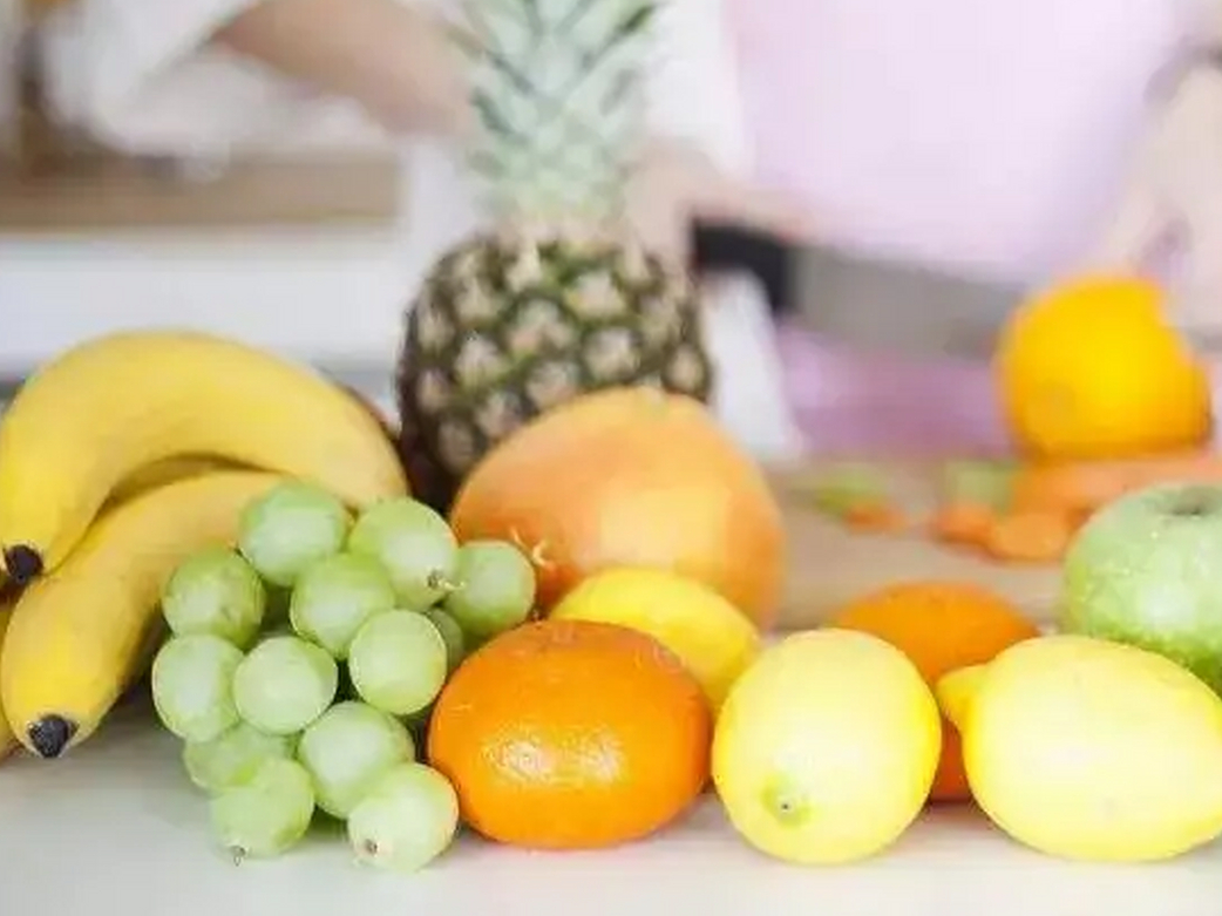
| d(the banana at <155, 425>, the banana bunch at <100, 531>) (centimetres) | 4.6 |
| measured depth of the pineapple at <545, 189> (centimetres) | 114.2 |
